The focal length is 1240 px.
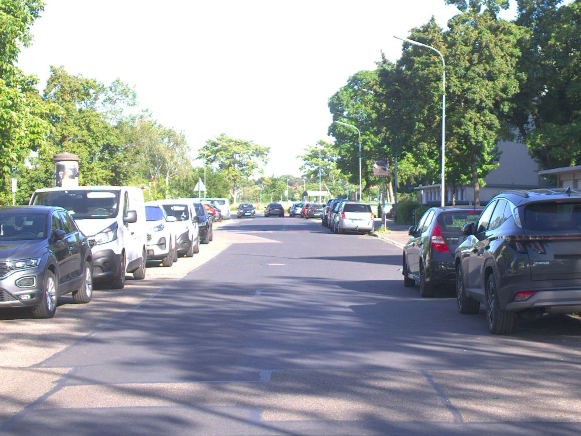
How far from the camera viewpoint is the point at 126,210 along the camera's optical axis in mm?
23722

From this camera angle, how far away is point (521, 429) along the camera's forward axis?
28.2ft

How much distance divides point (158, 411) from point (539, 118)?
57.8 metres

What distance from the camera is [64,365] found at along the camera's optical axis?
1233 centimetres

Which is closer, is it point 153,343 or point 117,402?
point 117,402

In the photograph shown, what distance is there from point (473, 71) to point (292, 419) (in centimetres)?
4918

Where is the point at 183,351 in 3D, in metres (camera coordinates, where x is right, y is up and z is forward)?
(-1.16, -1.43, 13.43)

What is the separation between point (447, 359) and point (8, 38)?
18.4m

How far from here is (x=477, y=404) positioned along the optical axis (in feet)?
31.9

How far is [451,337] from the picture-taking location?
14537mm

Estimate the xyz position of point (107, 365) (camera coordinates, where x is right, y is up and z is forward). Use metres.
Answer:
(-1.79, -1.43, 12.18)

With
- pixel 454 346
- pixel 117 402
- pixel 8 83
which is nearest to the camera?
pixel 117 402

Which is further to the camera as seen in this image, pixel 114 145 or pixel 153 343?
pixel 114 145

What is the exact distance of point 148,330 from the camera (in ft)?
51.5

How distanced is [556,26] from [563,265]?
1896 inches

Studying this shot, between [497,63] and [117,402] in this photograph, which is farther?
[497,63]

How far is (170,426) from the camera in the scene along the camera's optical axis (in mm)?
8781

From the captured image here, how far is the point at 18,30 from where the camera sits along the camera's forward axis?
2760 centimetres

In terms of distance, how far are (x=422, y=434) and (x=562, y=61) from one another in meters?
51.3

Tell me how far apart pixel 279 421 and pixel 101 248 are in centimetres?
1370

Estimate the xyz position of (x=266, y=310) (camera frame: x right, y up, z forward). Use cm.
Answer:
(-35, -135, 1841)

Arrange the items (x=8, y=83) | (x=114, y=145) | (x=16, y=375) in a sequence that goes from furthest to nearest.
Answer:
(x=114, y=145)
(x=8, y=83)
(x=16, y=375)

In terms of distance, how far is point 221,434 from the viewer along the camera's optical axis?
852 cm
